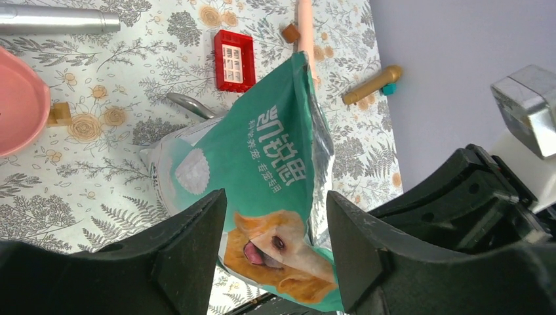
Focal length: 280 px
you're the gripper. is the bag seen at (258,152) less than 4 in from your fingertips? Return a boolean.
True
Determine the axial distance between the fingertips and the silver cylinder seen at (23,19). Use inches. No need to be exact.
11
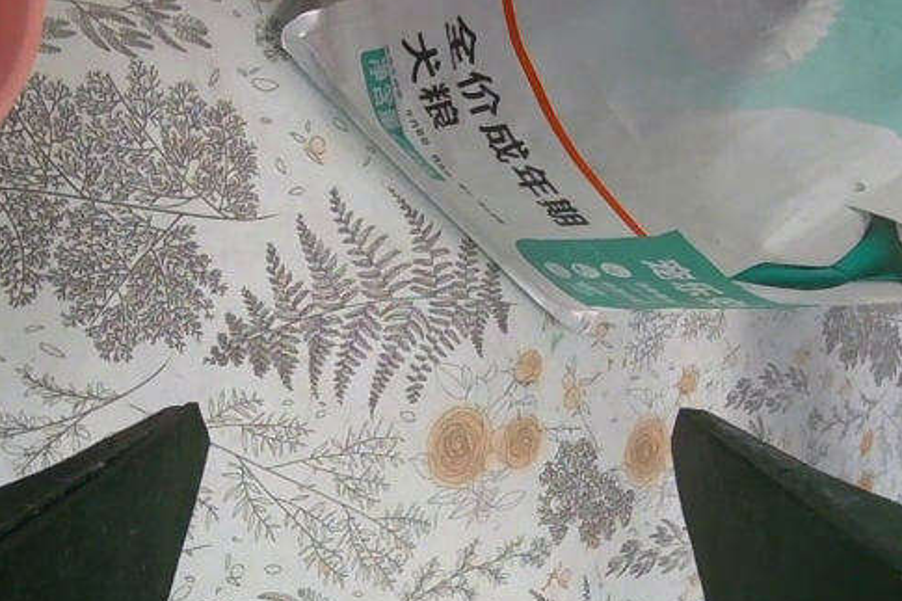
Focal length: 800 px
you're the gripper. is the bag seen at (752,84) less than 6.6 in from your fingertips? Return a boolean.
True
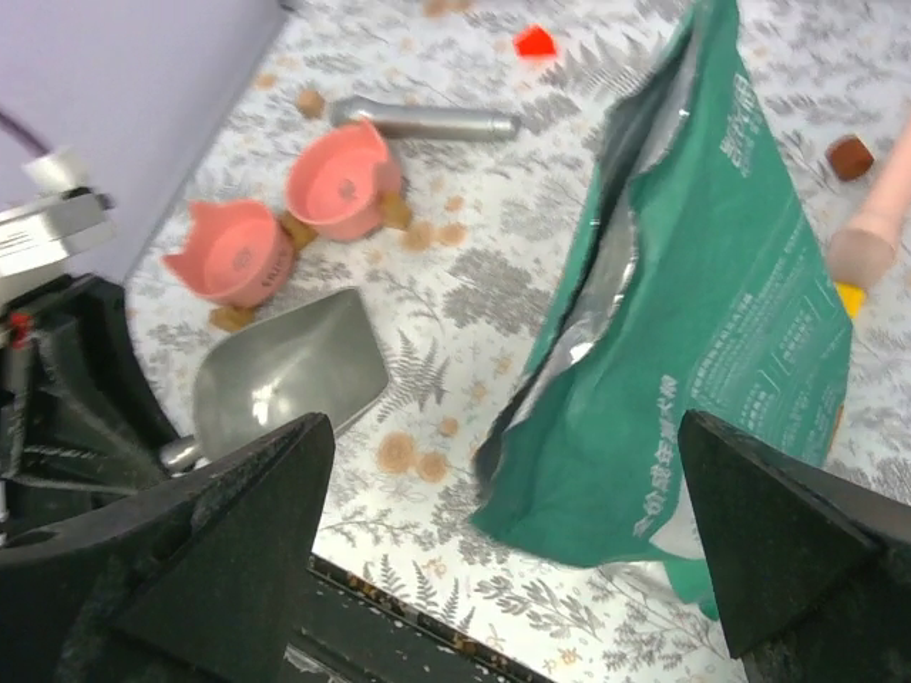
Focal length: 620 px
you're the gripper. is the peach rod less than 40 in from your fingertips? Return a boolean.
True
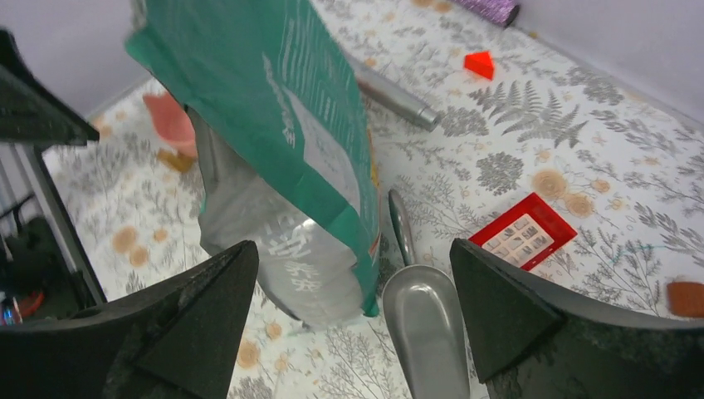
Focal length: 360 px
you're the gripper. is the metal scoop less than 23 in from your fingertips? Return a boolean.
True
